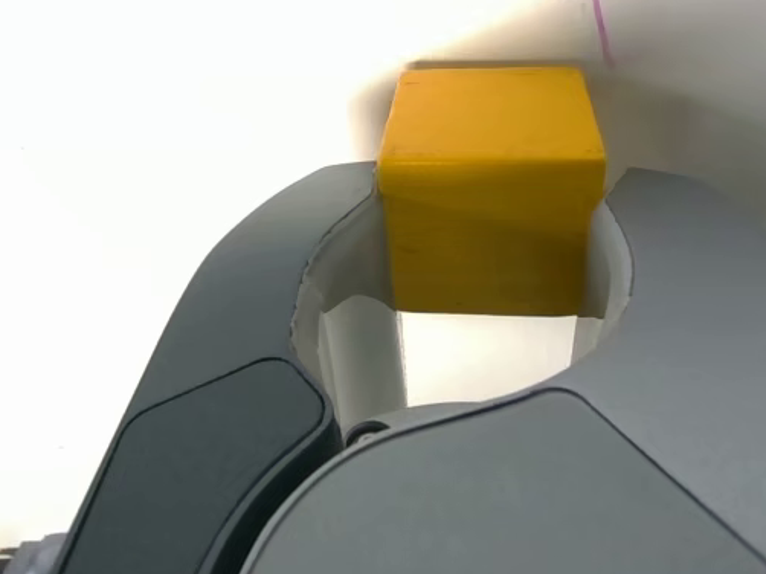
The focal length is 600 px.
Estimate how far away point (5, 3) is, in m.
0.150
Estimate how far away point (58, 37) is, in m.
0.154
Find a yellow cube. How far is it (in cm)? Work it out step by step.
Pixel: (490, 188)
Edge pixels: (377, 190), (603, 190)
Apparent size = 603 − 377 = 226 px
True size ≈ 3.8 cm
Depth = focal length × true size / apparent size = 600 × 3.8 / 226 = 10.1 cm
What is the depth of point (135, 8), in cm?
14.5
